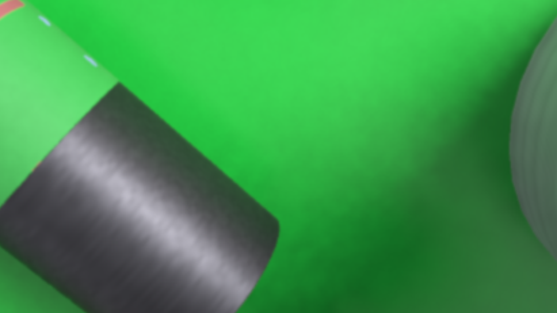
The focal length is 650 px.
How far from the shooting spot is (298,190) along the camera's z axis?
130mm

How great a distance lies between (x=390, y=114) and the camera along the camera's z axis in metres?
0.125

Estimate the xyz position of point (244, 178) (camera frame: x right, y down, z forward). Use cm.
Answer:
(-0.7, 0.4, 12.9)

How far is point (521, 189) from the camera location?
12.5cm

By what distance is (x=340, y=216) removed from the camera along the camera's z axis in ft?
0.432

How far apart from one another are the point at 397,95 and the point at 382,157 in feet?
0.042

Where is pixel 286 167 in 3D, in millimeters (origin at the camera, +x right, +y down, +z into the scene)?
(2, 2, 128)

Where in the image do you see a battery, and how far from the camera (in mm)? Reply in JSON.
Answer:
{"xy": [71, 174], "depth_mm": 95}

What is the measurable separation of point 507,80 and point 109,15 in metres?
0.076

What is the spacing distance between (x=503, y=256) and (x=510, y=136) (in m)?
0.026

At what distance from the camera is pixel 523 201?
127 millimetres

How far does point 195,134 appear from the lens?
0.126 m

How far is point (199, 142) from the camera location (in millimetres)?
127

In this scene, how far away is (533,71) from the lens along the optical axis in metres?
0.120
